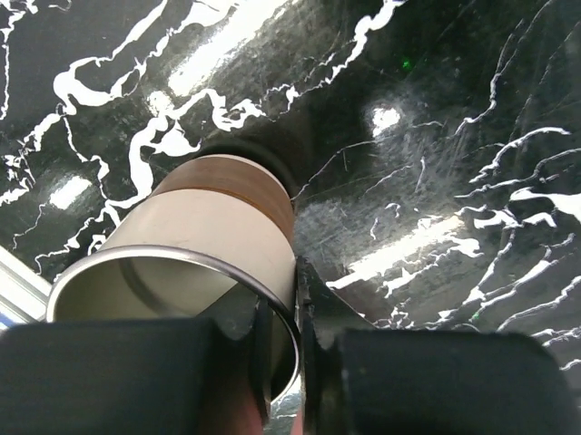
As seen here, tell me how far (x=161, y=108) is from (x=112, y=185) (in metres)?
0.053

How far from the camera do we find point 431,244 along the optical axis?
7.03 inches

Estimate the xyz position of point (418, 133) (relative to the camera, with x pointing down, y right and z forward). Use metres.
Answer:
(-0.037, 0.055, 0.151)

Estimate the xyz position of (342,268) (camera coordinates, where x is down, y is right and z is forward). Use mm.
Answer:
(26, 28, 193)

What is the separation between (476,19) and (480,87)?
2.5 centimetres

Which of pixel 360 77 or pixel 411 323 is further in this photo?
pixel 411 323

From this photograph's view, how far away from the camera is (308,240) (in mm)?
186

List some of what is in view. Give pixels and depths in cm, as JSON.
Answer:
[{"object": "cream cup", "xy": [209, 227], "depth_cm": 10.0}]

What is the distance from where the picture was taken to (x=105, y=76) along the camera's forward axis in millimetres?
155

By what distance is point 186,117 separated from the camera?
0.160 m

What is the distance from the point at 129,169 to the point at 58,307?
0.302 feet

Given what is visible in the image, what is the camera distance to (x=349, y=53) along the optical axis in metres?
0.139

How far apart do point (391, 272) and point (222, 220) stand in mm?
116

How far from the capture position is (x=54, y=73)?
157 mm

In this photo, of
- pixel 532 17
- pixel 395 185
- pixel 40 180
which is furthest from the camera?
pixel 40 180

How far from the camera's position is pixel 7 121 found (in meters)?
0.171

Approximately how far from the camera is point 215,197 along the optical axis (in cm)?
11.5

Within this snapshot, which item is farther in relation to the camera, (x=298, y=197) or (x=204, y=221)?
(x=298, y=197)
